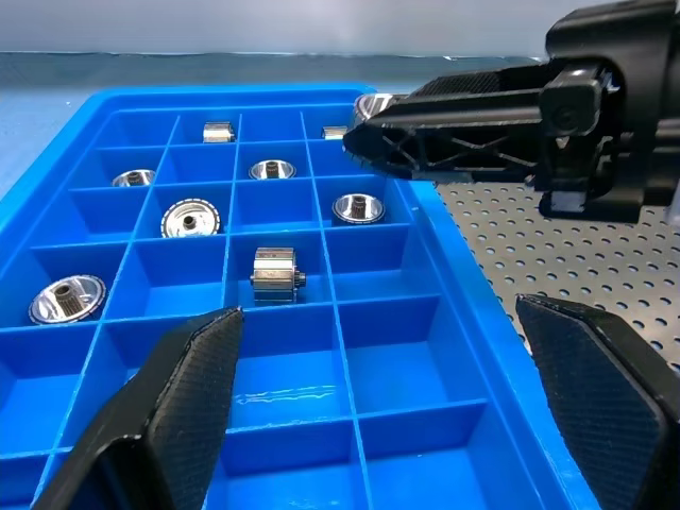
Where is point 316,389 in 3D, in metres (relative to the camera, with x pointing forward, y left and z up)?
(0.192, 0.011, -0.060)

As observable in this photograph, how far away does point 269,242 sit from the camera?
0.742 feet

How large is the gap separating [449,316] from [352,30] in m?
0.490

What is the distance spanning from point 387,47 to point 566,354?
569mm

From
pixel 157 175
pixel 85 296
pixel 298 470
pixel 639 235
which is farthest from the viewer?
pixel 639 235

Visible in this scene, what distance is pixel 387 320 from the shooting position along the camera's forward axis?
19.9 centimetres

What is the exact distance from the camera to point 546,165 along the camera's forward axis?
4.68 inches

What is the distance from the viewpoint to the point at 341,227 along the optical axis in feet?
0.756

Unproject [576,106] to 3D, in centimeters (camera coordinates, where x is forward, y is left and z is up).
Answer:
(10.5, -6.0, 3.8)

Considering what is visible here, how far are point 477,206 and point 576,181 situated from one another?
202mm

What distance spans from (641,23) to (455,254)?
10.8cm

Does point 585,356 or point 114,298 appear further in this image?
point 114,298

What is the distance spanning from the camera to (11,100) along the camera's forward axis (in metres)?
0.425

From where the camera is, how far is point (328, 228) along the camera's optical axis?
22.9 cm

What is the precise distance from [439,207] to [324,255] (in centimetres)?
6.5

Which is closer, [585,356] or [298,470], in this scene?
[585,356]

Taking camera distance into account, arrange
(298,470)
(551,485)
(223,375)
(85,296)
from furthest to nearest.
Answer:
(85,296)
(298,470)
(551,485)
(223,375)

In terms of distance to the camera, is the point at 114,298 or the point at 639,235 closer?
the point at 114,298

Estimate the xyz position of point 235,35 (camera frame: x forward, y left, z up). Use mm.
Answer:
(544, 138, 293)

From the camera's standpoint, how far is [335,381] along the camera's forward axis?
0.196m

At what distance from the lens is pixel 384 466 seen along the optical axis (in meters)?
0.165

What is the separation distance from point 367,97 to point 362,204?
0.087 m

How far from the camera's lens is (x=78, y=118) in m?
0.286
